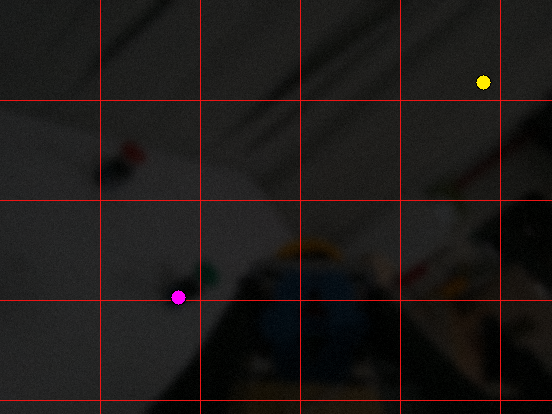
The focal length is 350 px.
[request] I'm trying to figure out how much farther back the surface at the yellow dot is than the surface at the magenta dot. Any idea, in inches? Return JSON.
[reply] {"estimate_in": 29.6}
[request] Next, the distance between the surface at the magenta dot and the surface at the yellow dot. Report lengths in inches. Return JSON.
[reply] {"estimate_in": 50.6}
